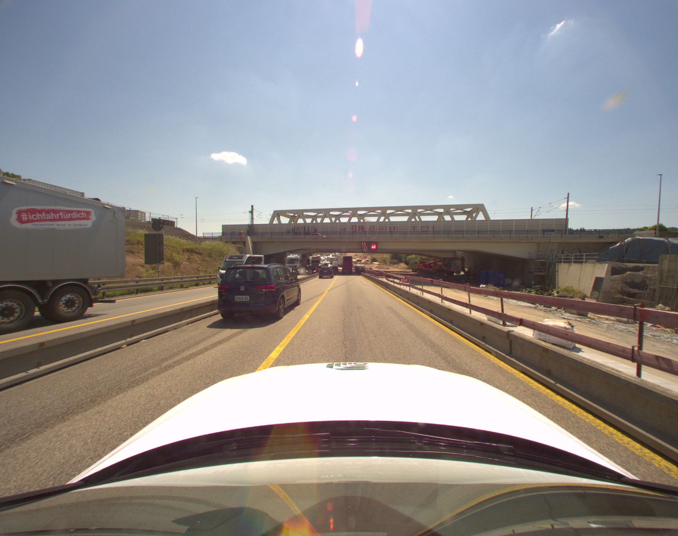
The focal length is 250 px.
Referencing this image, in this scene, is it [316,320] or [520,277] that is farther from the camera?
[520,277]

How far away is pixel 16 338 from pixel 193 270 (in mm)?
23673

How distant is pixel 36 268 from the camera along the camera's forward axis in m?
6.58

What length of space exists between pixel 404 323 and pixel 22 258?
383 inches

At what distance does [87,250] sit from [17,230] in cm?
164

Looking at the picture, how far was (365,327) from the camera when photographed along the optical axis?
6483 mm

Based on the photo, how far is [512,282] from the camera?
4322 cm

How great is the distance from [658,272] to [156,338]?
1513 inches

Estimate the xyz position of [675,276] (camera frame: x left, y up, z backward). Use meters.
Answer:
(-29.66, -0.85, -22.70)

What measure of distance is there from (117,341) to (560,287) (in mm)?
45256

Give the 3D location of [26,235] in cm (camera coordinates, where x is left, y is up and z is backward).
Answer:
(796, 77, -637)

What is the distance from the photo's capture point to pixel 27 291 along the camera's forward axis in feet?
21.2

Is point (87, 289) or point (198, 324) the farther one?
point (87, 289)

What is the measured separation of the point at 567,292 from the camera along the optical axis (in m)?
31.1

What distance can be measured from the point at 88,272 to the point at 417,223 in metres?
54.3

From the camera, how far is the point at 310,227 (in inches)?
2426

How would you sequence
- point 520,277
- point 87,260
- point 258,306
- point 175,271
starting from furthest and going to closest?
1. point 520,277
2. point 175,271
3. point 87,260
4. point 258,306

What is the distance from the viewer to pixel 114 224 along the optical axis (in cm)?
869

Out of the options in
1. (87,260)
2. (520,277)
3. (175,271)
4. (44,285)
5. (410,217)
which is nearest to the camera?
(44,285)

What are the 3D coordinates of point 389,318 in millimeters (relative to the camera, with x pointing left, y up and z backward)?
(-1334, -1508, -7404)

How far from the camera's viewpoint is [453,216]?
54787 mm

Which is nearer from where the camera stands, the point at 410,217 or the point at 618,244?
the point at 618,244

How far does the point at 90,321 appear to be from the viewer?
7.44 metres
